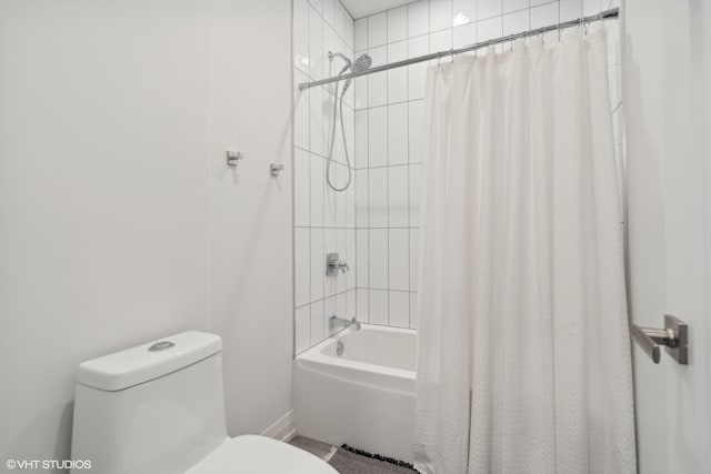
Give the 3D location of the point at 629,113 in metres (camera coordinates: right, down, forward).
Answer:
(0.90, -0.40, 1.12)

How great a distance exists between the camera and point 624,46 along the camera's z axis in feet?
3.77

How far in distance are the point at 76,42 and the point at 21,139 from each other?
31cm

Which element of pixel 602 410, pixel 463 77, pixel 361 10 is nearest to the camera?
pixel 602 410

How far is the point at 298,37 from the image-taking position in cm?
189

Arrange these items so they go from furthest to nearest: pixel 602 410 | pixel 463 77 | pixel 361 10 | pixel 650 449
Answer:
pixel 361 10 → pixel 463 77 → pixel 602 410 → pixel 650 449

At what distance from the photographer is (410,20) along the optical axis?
7.71 ft

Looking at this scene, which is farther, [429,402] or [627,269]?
[429,402]

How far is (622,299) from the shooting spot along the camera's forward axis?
115cm

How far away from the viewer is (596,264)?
1.24m

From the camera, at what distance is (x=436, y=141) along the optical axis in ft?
4.97

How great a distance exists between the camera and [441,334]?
1.44 m

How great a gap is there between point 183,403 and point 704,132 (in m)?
1.33

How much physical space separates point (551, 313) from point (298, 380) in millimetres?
1271

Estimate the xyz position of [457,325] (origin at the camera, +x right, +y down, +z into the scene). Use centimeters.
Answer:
(42, 37, 141)

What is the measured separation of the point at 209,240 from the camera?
134cm

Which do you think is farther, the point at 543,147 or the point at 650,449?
the point at 543,147

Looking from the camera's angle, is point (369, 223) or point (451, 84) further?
point (369, 223)

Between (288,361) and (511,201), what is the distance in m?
1.34

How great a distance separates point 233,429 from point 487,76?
1813 mm

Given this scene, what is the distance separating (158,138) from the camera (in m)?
1.14

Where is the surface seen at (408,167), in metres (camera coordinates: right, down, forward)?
(0.36, -0.48, 2.33)

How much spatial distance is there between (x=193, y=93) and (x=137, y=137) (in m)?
0.31
